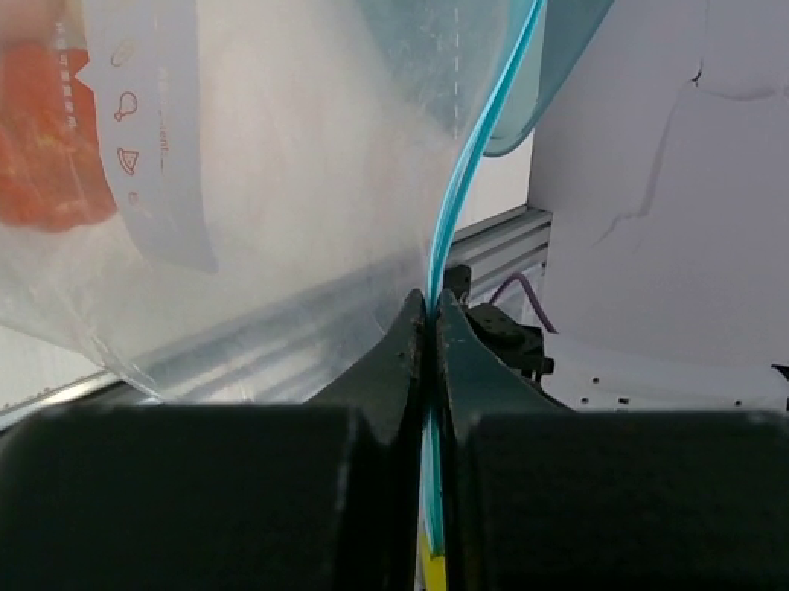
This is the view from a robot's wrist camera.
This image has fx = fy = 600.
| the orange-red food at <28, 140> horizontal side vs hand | left |
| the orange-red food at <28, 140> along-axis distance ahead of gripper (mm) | 131 |
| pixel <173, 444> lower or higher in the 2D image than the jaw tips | lower |
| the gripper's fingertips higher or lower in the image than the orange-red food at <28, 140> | lower |
